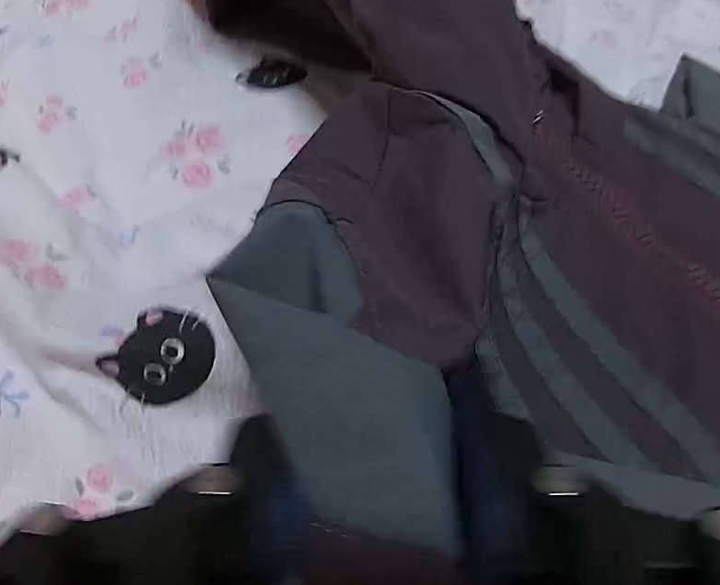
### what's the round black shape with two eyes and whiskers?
It's a cat face printed on the fabric.

### Could you estimate how far point (504, 334) is from the camera in inches?
6.3

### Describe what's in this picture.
A dark purple and grey zip-up jacket lies on a white sheet printed with pink flowers and black cat faces, with black gripper fingers at the bottom edge.

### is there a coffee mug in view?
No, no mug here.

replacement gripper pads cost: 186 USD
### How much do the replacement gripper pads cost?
186 USD

### Tell me the distance between the camera and the dark purple hooded jacket seen at (673, 251). Report lengths in inches.
6.9

